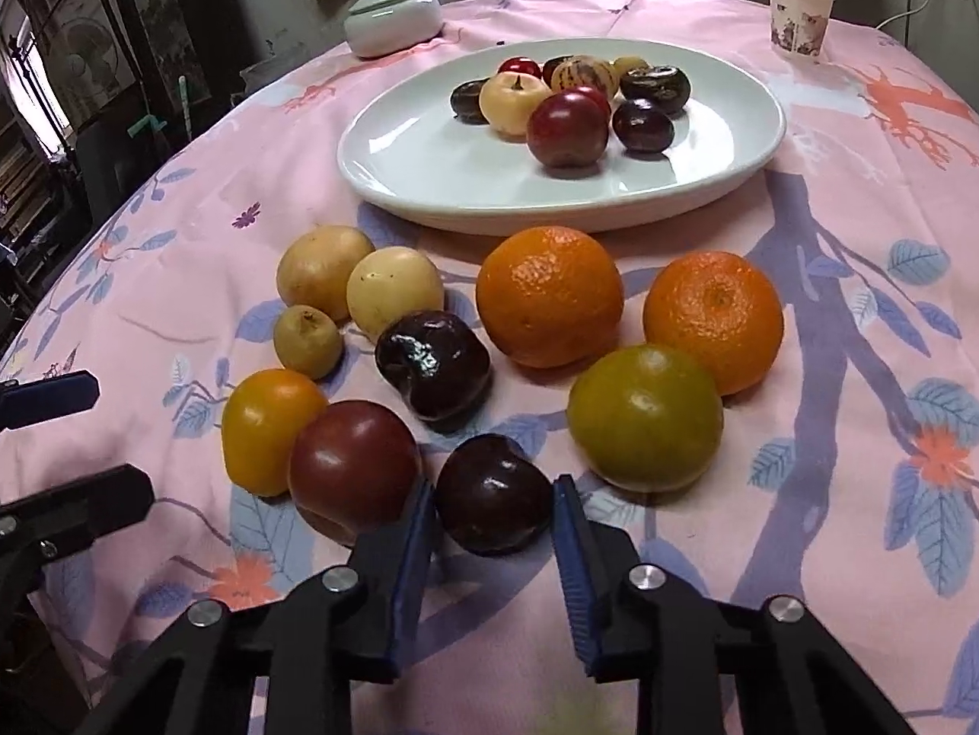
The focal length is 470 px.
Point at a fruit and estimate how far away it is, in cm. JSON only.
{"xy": [643, 415], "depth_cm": 10.7}
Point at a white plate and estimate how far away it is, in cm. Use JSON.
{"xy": [406, 154], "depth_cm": 26.2}
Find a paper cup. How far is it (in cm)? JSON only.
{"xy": [795, 27], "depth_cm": 28.5}
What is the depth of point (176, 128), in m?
1.337
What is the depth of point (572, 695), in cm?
9.3
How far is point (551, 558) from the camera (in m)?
0.119
